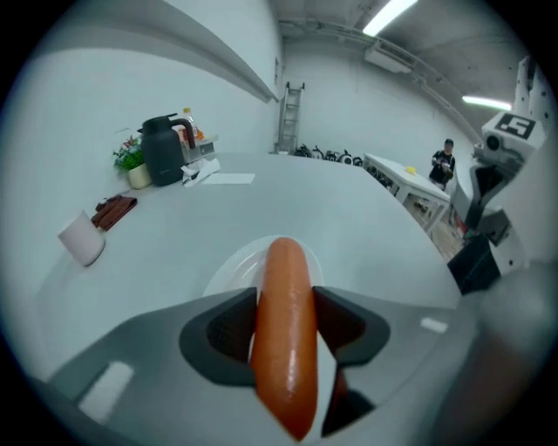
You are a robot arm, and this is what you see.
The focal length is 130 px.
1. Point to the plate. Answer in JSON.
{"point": [229, 272]}
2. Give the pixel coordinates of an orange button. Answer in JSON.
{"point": null}
